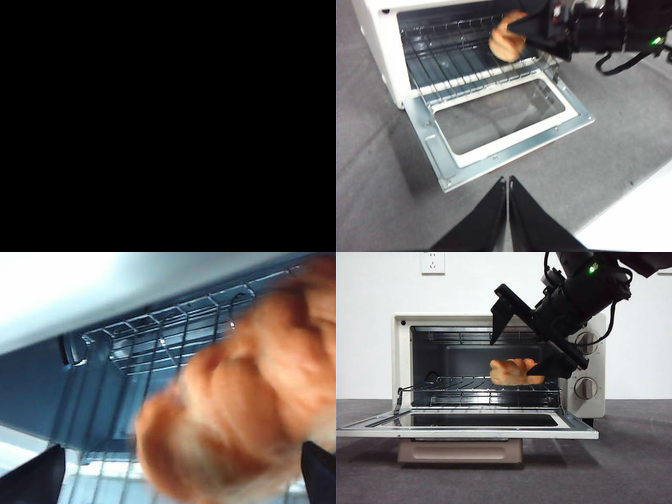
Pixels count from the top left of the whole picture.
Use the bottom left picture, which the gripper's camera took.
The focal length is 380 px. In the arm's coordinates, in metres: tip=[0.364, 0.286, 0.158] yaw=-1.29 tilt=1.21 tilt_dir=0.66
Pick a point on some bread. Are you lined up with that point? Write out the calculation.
Bread: at (285, 392)
Where the gripper would land if lowered straight down: (215, 469)
Offset right in the image ≈ 0.032 m
Offset up in the image ≈ 0.017 m
Image right, in the arm's axes = (cos(yaw), sin(yaw)) = (cos(-1.29), sin(-1.29)) = (0.277, -0.961)
Image up, in the arm's axes = (-sin(yaw), cos(yaw)) = (0.961, 0.277)
Move = offset right · image right + offset up · image up = 0.032 · (0.277, -0.961) + 0.017 · (0.961, 0.277) = (0.025, -0.026) m
New position = tip + move = (0.364, 0.286) + (0.025, -0.026) = (0.389, 0.260) m
Length of the move = √(0.025² + (-0.026)²) = 0.036 m
Lined up (within 0.02 m)? 0.036 ≥ 0.02, so no
